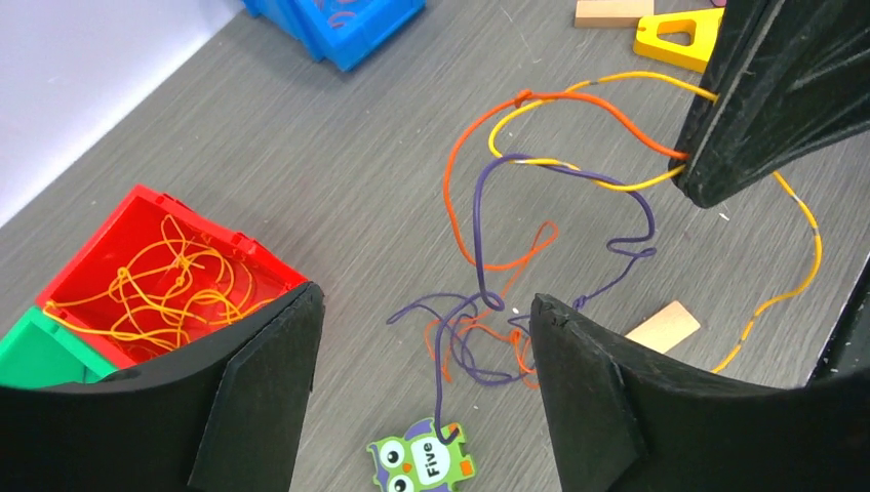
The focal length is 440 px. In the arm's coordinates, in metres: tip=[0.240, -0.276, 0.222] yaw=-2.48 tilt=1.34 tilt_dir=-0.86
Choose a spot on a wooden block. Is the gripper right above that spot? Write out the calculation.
Wooden block: at (672, 323)
Going straight down, the gripper lands at: (479, 393)
Gap right in the image ~ 0.143 m
Gap up in the image ~ 0.043 m
Image right, in the arm's axes = (cos(yaw), sin(yaw)) = (cos(-2.48), sin(-2.48)) = (-0.789, -0.614)
Image up, in the arm's axes = (-sin(yaw), cos(yaw)) = (0.614, -0.789)
Move = gap right * image right + gap up * image up = 0.143 * (-0.789, -0.614) + 0.043 * (0.614, -0.789) = (-0.086, -0.122) m
Goal = tip + move = (0.240, -0.276) + (-0.086, -0.122) = (0.154, -0.398) m
Length of the move = sqrt((-0.086)**2 + (-0.122)**2) = 0.149 m
Lined up (within 0.02 m)? 0.149 >= 0.02, so no
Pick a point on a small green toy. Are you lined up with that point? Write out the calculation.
Small green toy: at (421, 465)
Going straight down, the gripper lands at: (479, 393)
Gap right in the image ~ -0.041 m
Gap up in the image ~ -0.049 m
Image right, in the arm's axes = (cos(yaw), sin(yaw)) = (cos(-2.48), sin(-2.48)) = (-0.789, -0.614)
Image up, in the arm's axes = (-sin(yaw), cos(yaw)) = (0.614, -0.789)
Move = gap right * image right + gap up * image up = -0.041 * (-0.789, -0.614) + (-0.049) * (0.614, -0.789) = (0.002, 0.064) m
Goal = tip + move = (0.240, -0.276) + (0.002, 0.064) = (0.242, -0.212) m
Length of the move = sqrt(0.002**2 + 0.064**2) = 0.064 m
Lined up (within 0.02 m)? 0.064 >= 0.02, so no
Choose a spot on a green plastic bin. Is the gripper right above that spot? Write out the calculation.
Green plastic bin: at (46, 358)
Going straight down, the gripper lands at: (479, 393)
Gap right in the image ~ -0.345 m
Gap up in the image ~ 0.028 m
Image right, in the arm's axes = (cos(yaw), sin(yaw)) = (cos(-2.48), sin(-2.48)) = (-0.789, -0.614)
Image up, in the arm's axes = (-sin(yaw), cos(yaw)) = (0.614, -0.789)
Move = gap right * image right + gap up * image up = -0.345 * (-0.789, -0.614) + 0.028 * (0.614, -0.789) = (0.289, 0.190) m
Goal = tip + move = (0.240, -0.276) + (0.289, 0.190) = (0.529, -0.086) m
Length of the move = sqrt(0.289**2 + 0.190**2) = 0.346 m
Lined up (within 0.02 m)? 0.346 >= 0.02, so no
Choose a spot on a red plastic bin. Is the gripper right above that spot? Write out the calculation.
Red plastic bin: at (128, 231)
Going straight down, the gripper lands at: (479, 393)
Gap right in the image ~ -0.286 m
Gap up in the image ~ 0.129 m
Image right, in the arm's axes = (cos(yaw), sin(yaw)) = (cos(-2.48), sin(-2.48)) = (-0.789, -0.614)
Image up, in the arm's axes = (-sin(yaw), cos(yaw)) = (0.614, -0.789)
Move = gap right * image right + gap up * image up = -0.286 * (-0.789, -0.614) + 0.129 * (0.614, -0.789) = (0.305, 0.074) m
Goal = tip + move = (0.240, -0.276) + (0.305, 0.074) = (0.545, -0.202) m
Length of the move = sqrt(0.305**2 + 0.074**2) = 0.314 m
Lined up (within 0.02 m)? 0.314 >= 0.02, so no
